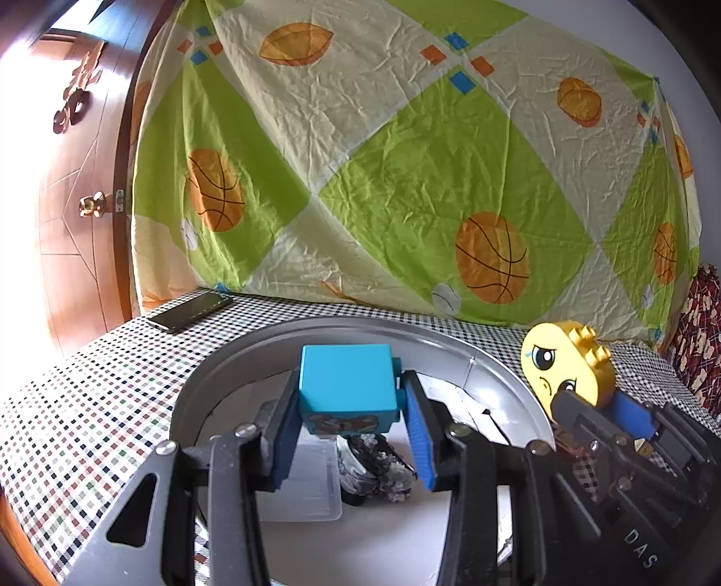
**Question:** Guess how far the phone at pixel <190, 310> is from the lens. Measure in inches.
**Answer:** 16.1in

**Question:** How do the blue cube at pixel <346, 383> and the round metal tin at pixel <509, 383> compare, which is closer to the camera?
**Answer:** The blue cube

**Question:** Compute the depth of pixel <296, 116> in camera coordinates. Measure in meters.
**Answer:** 0.377m

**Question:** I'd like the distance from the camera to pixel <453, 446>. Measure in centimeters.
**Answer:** 7.2cm

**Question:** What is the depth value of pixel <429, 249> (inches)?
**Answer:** 17.4in

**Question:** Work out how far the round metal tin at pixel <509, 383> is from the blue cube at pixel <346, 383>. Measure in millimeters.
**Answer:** 182mm

